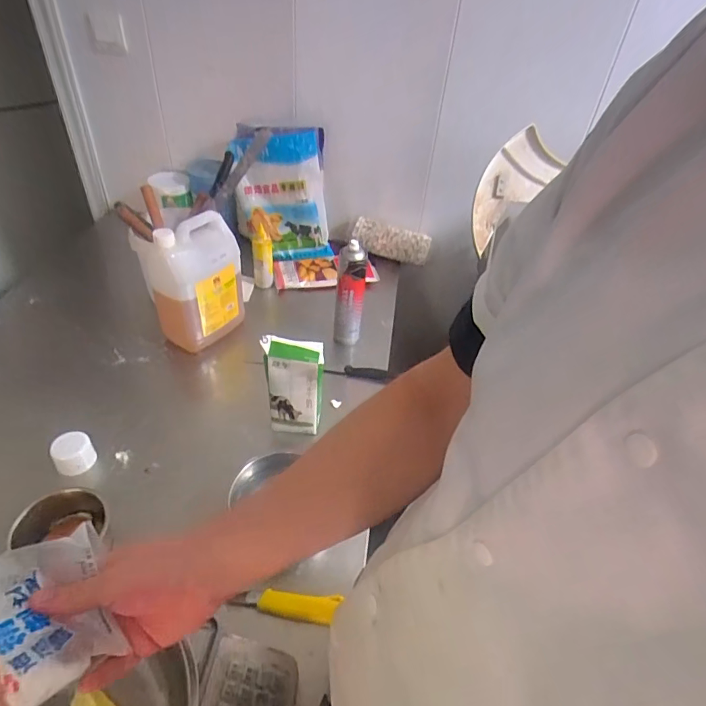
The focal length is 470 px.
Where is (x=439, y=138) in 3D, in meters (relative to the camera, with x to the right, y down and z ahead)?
(0.286, -0.703, 1.550)

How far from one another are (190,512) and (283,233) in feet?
2.950

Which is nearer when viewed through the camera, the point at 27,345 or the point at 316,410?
the point at 316,410

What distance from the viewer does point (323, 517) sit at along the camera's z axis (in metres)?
0.427

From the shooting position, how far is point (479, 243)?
122.6cm

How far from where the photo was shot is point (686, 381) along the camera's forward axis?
160mm

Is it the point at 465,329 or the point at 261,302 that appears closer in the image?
the point at 465,329

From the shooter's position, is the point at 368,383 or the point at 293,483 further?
the point at 368,383

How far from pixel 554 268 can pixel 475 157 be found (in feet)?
5.317

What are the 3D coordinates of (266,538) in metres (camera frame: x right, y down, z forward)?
(-0.077, 0.165, 0.418)

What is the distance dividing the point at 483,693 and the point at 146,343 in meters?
1.058

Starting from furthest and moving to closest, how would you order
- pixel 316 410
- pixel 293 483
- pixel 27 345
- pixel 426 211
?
1. pixel 426 211
2. pixel 27 345
3. pixel 316 410
4. pixel 293 483

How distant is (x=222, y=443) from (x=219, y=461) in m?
0.046

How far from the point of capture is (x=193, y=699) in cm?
48.8

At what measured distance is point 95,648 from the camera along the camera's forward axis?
390 mm

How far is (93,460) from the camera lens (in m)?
0.875

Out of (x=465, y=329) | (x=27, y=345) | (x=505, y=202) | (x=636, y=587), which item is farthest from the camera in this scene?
(x=505, y=202)

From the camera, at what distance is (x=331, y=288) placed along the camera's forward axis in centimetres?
141.7

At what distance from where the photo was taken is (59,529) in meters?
0.740

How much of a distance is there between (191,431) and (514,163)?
0.996 meters

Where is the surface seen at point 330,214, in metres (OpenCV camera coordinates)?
(-0.073, -0.445, 1.517)

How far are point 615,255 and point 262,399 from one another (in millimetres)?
906

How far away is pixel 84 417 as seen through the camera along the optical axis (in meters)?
0.930
